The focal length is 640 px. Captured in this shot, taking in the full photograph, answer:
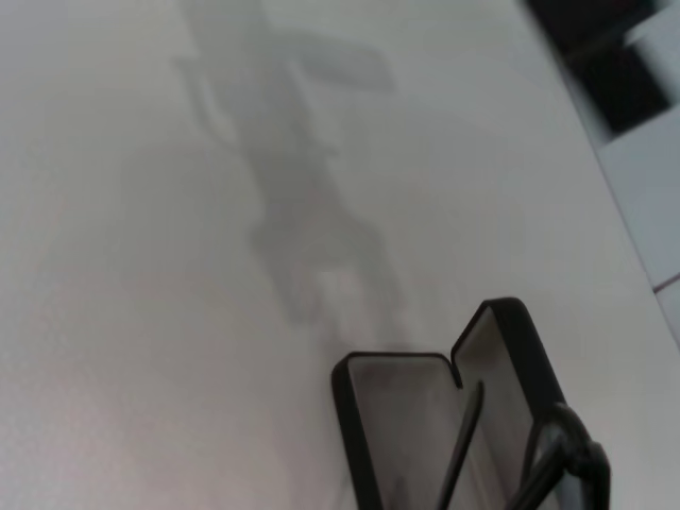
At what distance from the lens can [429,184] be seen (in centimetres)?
40.2

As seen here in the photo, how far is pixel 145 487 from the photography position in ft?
0.727

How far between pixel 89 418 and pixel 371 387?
0.115 metres

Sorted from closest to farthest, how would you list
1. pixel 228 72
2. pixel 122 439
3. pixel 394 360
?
1. pixel 122 439
2. pixel 394 360
3. pixel 228 72

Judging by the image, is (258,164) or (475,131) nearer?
(258,164)

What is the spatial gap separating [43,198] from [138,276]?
0.158ft

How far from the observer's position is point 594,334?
405mm

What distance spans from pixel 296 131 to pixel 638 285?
0.269 meters

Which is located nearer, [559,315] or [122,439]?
[122,439]

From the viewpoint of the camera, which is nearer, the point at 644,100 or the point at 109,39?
the point at 109,39

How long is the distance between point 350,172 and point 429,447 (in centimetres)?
16.0

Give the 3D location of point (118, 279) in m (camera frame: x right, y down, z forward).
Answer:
(-0.090, 0.009, 0.255)

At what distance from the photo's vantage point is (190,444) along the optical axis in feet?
0.780

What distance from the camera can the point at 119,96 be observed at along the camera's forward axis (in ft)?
1.006

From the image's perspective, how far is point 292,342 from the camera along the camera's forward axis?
0.286 metres

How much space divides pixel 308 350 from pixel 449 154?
0.656 feet

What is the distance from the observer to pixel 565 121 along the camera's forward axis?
540 millimetres

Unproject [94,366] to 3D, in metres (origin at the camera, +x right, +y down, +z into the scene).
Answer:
(-0.091, 0.039, 0.233)

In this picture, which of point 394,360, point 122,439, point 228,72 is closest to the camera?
point 122,439

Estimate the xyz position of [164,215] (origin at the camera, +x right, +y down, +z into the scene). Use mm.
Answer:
(-80, -18, 283)

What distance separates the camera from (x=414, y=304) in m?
0.341

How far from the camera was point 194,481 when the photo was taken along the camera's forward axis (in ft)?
0.760

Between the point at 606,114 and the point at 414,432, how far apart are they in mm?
351
